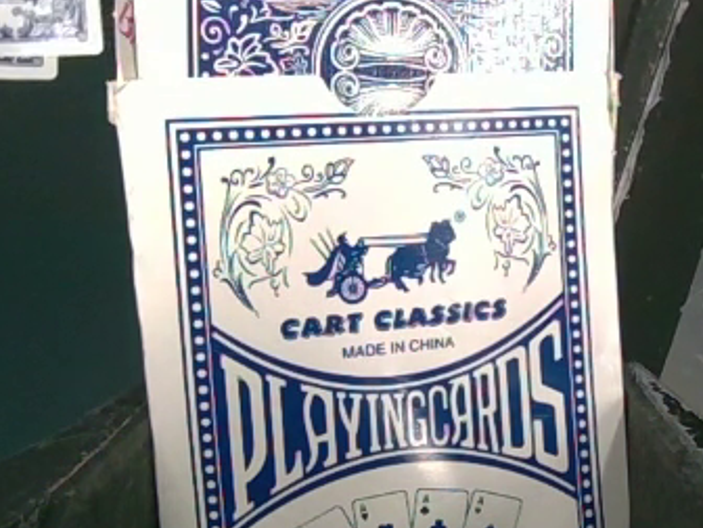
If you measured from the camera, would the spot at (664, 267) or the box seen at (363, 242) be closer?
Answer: the box seen at (363, 242)
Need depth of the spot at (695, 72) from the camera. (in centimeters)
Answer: about 40.7 cm
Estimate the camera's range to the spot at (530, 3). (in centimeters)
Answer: about 11.8 cm
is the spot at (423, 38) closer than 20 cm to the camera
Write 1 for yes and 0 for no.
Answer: 1
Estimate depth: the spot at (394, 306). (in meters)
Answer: about 0.116 m
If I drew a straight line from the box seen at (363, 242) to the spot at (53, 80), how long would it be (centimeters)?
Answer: about 28.2 cm
